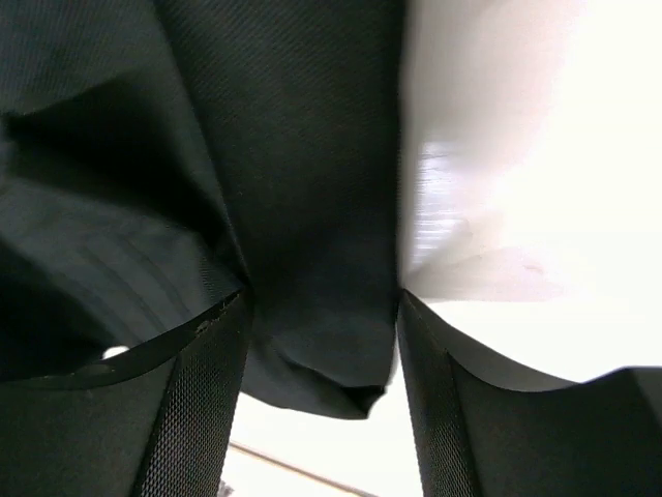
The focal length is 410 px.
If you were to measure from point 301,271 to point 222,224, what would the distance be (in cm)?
3.1

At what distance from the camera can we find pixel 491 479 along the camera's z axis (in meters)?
0.06

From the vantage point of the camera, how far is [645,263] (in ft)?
0.33

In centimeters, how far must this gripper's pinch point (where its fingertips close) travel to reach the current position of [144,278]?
7.8

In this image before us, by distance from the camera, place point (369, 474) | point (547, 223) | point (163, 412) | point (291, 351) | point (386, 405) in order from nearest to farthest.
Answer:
point (163, 412) → point (547, 223) → point (291, 351) → point (386, 405) → point (369, 474)

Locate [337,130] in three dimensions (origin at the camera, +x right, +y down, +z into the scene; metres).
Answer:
(-0.001, -0.028, 0.098)

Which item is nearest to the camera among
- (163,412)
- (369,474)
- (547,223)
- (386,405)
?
(163,412)

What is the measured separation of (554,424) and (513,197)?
0.220ft

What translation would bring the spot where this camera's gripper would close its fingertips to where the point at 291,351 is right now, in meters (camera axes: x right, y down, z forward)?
(-0.015, 0.025, 0.020)

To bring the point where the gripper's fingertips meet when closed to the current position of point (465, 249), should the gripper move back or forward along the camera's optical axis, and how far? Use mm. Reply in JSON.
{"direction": "back", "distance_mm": 31}

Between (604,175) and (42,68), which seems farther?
(42,68)

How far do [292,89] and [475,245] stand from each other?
0.07m

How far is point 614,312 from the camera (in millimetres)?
115

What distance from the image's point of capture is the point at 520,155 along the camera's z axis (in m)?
0.09

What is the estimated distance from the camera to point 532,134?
0.09 meters

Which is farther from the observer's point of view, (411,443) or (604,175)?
(411,443)

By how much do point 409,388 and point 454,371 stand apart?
0.05 meters

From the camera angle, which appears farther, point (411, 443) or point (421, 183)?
point (411, 443)

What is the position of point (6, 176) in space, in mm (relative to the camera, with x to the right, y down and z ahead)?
(-112, -23, 135)

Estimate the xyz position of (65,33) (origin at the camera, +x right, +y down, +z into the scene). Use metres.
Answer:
(-0.069, -0.053, 0.101)

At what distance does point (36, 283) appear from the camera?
0.20m

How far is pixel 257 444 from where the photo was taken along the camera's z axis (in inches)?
17.02

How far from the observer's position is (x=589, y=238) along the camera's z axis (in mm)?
101

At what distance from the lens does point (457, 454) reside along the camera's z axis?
7.2 cm

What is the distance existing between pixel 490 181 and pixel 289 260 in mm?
67

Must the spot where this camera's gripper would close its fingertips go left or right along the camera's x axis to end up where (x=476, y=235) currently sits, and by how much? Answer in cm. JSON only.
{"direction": "right", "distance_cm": 4.4}

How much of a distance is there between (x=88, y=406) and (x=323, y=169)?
2.89 inches
